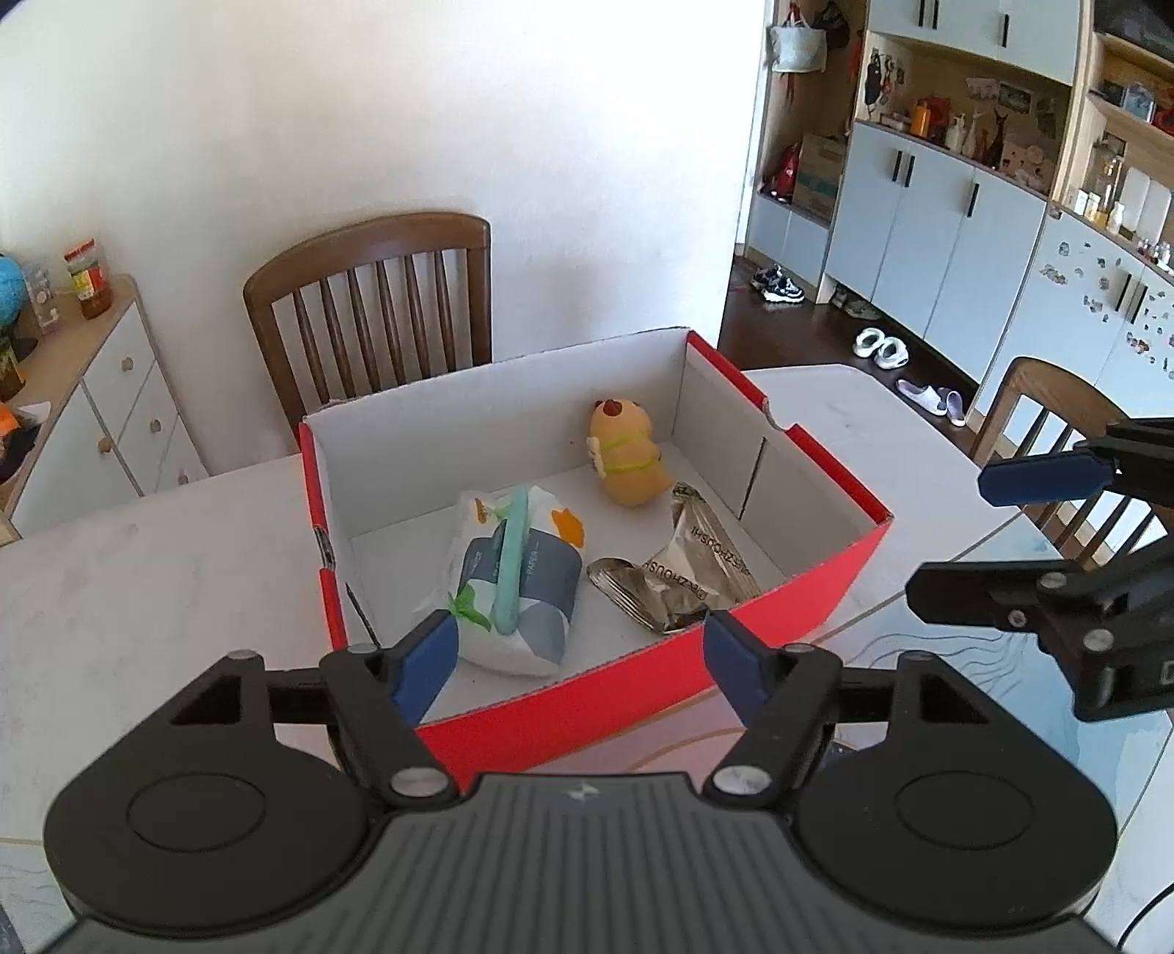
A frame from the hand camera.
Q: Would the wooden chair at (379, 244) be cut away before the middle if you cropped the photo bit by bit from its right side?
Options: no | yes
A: no
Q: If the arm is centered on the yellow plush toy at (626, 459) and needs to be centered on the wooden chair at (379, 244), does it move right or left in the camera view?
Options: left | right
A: left
